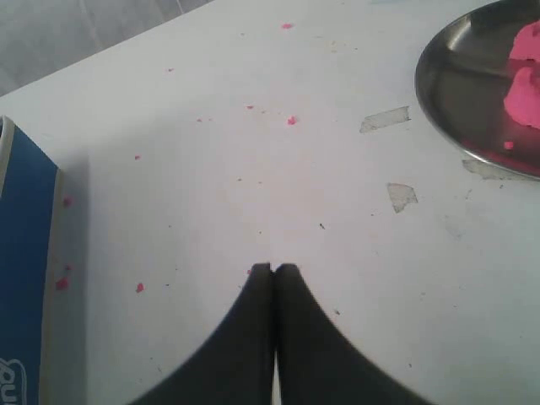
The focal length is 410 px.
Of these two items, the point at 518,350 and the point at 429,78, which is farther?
the point at 429,78

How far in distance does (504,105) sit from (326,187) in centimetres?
18.0

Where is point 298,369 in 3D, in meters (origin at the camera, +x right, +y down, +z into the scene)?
(0.005, 0.030, 0.068)

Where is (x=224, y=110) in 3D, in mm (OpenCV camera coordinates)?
(-51, -85, 479)

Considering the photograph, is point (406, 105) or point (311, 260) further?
point (406, 105)

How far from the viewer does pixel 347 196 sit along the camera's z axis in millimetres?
371

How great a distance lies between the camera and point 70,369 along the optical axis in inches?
12.86

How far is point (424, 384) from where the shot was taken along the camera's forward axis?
0.27 metres

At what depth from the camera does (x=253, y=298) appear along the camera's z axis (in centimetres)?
9.4

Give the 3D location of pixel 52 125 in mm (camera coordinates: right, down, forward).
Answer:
(-275, -75, 535)

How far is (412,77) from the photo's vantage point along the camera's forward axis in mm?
446

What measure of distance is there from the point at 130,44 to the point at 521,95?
0.51m

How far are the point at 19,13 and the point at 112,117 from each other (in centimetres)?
24.6

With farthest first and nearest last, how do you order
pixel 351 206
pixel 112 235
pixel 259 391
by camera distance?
pixel 112 235 → pixel 351 206 → pixel 259 391

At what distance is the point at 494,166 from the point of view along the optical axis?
356 millimetres

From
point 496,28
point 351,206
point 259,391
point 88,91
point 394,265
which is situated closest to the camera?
point 259,391

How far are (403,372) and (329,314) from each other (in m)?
0.06

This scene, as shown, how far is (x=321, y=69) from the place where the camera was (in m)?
0.48

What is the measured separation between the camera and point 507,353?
0.27 m

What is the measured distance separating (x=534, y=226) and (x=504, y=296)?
0.07 metres

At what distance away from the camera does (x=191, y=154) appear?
446 mm

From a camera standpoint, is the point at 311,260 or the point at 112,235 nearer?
the point at 311,260

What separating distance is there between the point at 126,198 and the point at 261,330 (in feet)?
1.23
